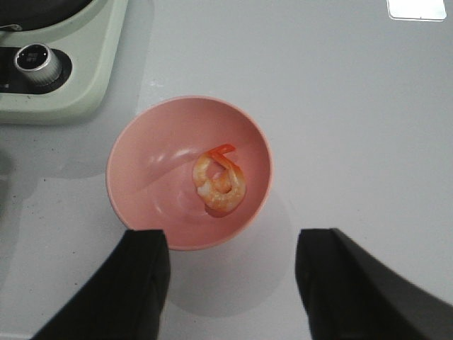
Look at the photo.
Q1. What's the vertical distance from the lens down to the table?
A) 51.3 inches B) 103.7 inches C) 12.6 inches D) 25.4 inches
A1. C) 12.6 inches

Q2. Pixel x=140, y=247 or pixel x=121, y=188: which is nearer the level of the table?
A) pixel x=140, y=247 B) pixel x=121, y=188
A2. B) pixel x=121, y=188

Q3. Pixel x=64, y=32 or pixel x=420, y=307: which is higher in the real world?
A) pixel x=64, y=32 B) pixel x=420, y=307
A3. B) pixel x=420, y=307

